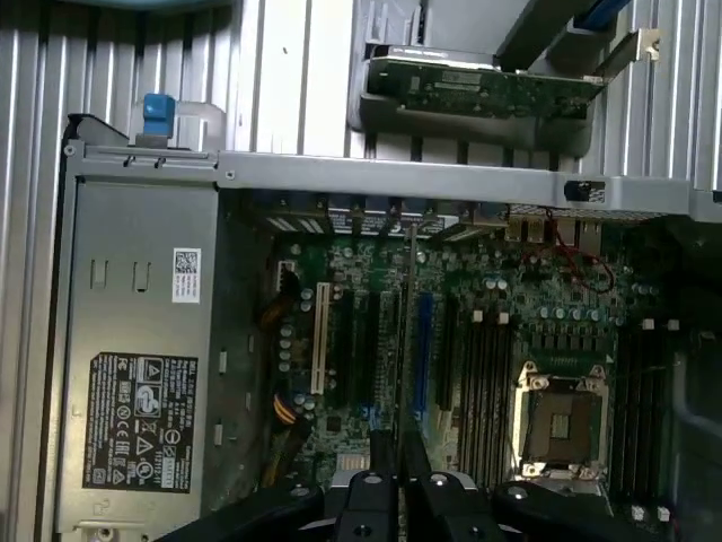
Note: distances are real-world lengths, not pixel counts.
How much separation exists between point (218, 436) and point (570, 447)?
0.925 feet

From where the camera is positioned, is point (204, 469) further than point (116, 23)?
No

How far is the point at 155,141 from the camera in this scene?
212mm

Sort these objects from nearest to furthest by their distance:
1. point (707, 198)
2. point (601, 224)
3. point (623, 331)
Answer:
point (707, 198) → point (601, 224) → point (623, 331)

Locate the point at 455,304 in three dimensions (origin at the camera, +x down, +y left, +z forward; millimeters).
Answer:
(22, -76, 353)

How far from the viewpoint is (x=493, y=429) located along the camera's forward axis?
0.355 metres

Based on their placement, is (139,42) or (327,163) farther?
(139,42)

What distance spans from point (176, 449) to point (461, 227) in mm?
196

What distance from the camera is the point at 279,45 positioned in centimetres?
37.7

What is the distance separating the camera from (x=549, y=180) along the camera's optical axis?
8.22 inches

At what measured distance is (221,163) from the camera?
205 millimetres

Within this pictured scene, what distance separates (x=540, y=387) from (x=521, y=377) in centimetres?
1.7

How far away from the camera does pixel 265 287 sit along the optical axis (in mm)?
335

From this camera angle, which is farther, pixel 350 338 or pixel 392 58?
pixel 350 338

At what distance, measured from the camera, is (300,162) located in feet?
0.672

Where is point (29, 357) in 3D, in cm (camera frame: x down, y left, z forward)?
(6.8, 27.7, 36.8)

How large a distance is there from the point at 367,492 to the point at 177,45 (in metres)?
0.400

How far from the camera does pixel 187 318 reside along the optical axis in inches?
8.20

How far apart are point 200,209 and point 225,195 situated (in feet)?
0.050

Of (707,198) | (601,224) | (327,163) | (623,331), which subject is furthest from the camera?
(623,331)

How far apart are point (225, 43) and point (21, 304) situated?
279mm

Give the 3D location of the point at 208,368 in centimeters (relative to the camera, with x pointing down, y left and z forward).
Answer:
(4.4, 7.2, 21.0)

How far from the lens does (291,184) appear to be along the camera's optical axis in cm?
20.5
